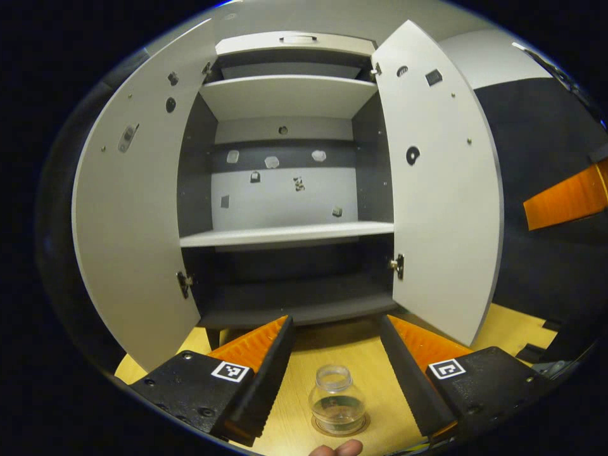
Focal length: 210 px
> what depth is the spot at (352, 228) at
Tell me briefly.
About 39.0 centimeters from the camera.
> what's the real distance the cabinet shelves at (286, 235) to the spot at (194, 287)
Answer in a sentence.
I'd say 25.5 centimeters.
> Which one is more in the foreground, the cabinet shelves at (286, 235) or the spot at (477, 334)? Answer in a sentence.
That would be the spot at (477, 334).
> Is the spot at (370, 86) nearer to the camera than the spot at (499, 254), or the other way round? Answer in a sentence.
That would be the spot at (499, 254).
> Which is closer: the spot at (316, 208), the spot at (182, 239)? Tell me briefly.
Closer: the spot at (182, 239)
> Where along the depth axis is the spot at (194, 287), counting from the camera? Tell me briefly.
Estimated at 39.0 centimeters.
